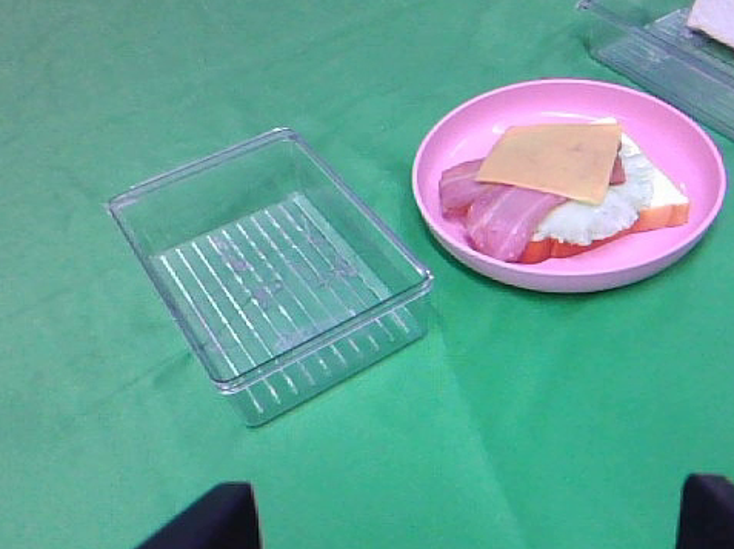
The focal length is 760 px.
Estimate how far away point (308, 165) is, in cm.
52.4
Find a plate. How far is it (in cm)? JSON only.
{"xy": [465, 134], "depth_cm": 56.9}
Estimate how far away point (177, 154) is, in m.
0.60
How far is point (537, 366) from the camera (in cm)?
44.8
